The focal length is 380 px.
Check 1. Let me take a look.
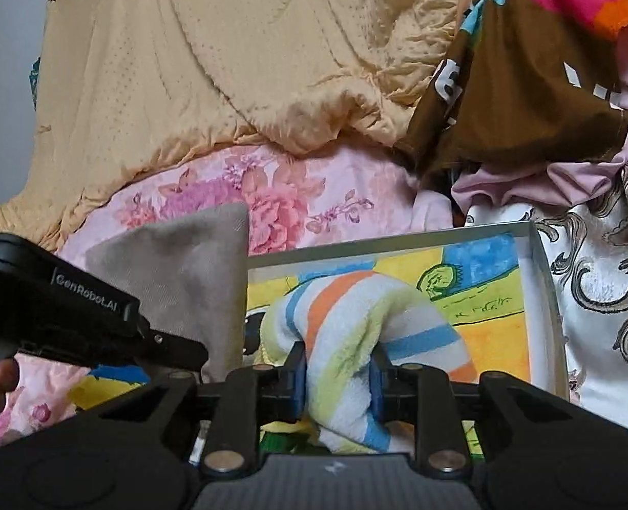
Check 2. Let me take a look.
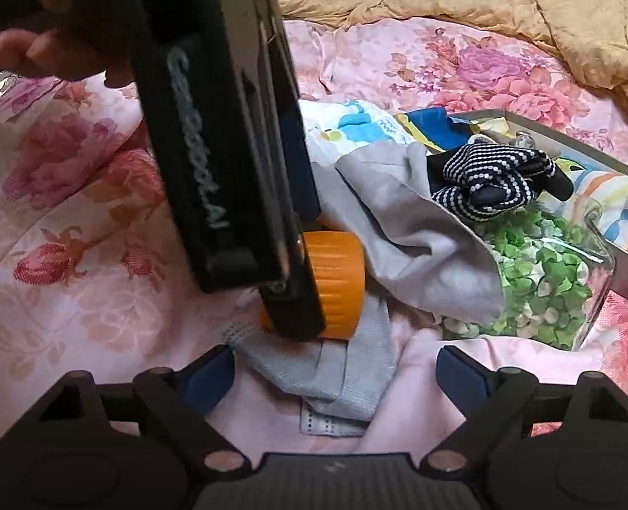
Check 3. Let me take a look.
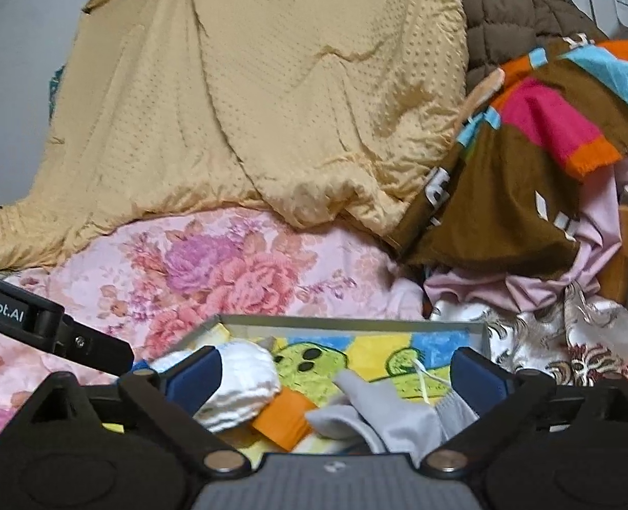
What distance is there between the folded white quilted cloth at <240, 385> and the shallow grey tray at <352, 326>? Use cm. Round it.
20 cm
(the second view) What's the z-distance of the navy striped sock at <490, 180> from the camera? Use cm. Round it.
17 cm
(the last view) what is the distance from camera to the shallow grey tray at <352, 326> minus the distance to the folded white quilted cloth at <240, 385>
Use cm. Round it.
18 cm
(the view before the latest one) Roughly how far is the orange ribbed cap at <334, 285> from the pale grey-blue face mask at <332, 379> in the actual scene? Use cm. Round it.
4 cm
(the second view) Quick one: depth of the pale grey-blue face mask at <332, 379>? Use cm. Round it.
15 cm
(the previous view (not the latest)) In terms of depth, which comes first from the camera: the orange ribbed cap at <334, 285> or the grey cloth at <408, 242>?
the orange ribbed cap
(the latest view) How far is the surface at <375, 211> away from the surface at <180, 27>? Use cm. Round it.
78 cm
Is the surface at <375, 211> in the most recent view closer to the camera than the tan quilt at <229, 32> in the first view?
yes
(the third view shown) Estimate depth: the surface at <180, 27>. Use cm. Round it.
87 cm
